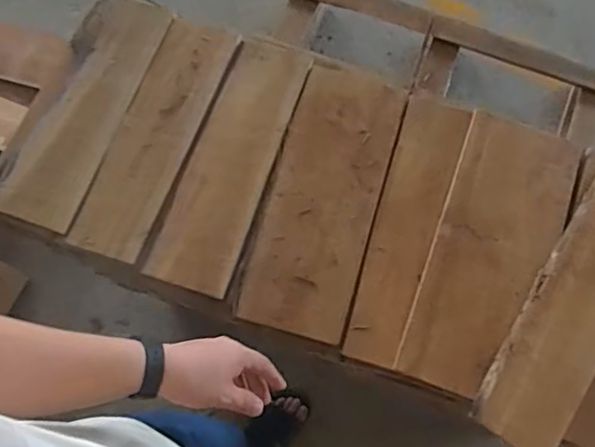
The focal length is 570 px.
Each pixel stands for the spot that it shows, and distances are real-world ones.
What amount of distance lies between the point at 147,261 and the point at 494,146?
25.96 inches

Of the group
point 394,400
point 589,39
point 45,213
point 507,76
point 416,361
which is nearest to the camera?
point 416,361

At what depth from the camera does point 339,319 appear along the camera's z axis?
945 millimetres

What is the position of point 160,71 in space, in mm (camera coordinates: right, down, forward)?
(-269, -298, 1117)

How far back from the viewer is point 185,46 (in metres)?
1.132

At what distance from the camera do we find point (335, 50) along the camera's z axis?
5.754 feet

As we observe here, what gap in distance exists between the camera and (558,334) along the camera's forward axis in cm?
91.2

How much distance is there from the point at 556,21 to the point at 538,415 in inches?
58.76

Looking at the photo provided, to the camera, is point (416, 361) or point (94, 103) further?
point (94, 103)

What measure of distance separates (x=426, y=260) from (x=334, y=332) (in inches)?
8.00

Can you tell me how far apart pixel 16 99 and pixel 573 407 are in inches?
62.80

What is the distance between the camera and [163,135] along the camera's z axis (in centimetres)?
107.9

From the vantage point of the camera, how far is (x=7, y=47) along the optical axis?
170.6 cm

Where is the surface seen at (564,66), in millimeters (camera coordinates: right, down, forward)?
(745, -438, 1586)

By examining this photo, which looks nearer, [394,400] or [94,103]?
[94,103]

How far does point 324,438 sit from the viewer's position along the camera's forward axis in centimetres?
138.9

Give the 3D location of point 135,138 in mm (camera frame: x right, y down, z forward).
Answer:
(-306, -160, 1075)

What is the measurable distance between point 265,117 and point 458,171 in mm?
369

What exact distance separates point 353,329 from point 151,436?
1.358ft

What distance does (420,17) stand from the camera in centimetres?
163.6

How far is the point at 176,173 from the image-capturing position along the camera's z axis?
104.6 centimetres

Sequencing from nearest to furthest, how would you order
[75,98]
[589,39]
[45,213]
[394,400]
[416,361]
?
1. [416,361]
2. [45,213]
3. [75,98]
4. [394,400]
5. [589,39]

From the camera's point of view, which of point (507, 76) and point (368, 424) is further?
point (507, 76)
